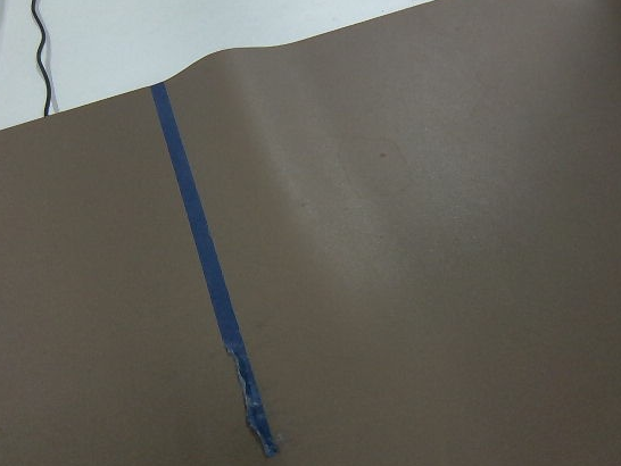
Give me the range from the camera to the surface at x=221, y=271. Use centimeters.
30.3 cm.
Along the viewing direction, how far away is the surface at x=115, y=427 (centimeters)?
The depth is 26.6 cm.
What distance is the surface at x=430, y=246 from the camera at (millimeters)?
About 302 mm from the camera.
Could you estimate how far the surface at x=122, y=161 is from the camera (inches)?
Somewhere near 13.5 in.
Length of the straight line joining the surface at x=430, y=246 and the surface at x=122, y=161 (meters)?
Looks like 0.202 m.
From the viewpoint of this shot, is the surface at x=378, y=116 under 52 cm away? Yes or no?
Yes
